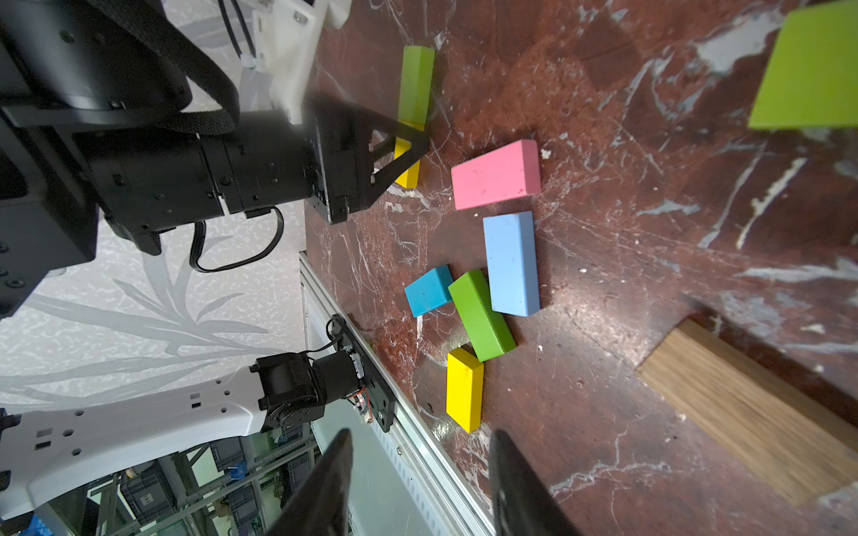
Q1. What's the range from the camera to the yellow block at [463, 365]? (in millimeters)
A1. It's 247 millimeters away.

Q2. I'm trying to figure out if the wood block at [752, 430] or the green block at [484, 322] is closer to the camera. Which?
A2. That would be the wood block.

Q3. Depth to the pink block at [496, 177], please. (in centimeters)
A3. Approximately 18.7 centimeters.

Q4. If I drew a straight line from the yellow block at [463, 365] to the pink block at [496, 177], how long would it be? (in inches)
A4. Somewhere around 5.5 inches.

